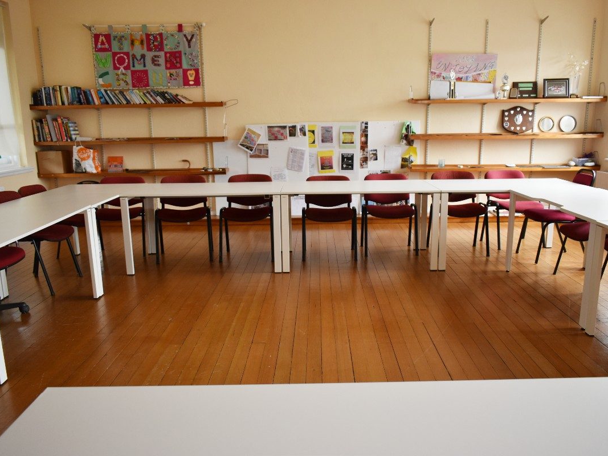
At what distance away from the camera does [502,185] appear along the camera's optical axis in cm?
537

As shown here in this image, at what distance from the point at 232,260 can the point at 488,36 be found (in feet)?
15.2

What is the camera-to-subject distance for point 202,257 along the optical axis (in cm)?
588

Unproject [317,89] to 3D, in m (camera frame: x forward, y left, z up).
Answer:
(7.24, -0.19, 1.93)

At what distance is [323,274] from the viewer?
5.11 metres

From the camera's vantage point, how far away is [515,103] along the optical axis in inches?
284

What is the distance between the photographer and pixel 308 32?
280 inches

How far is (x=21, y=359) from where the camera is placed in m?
3.46

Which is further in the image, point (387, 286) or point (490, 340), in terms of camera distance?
point (387, 286)

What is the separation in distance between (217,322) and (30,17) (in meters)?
5.59

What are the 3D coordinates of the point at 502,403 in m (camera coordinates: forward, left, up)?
(1.47, -0.56, -0.50)

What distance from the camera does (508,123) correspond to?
727cm

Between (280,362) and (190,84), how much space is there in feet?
16.6

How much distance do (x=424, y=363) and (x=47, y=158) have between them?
6099mm

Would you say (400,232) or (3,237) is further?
(400,232)

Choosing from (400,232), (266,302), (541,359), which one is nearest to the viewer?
(541,359)

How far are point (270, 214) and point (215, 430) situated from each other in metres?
4.51

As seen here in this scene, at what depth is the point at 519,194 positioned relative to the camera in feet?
16.0

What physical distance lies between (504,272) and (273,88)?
13.1ft

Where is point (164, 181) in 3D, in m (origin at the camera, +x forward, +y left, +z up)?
(6.22, 1.65, 0.55)

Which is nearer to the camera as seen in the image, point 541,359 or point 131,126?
point 541,359

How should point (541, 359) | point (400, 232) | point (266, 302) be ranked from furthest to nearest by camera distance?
point (400, 232)
point (266, 302)
point (541, 359)

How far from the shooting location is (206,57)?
23.5 feet
